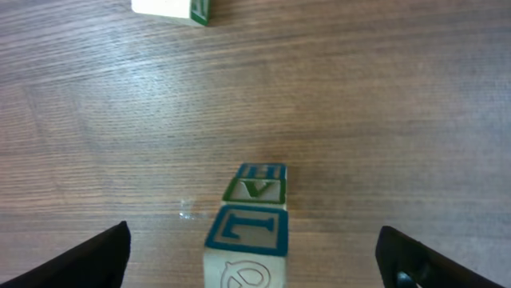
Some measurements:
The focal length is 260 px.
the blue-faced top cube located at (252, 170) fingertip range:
62 mm
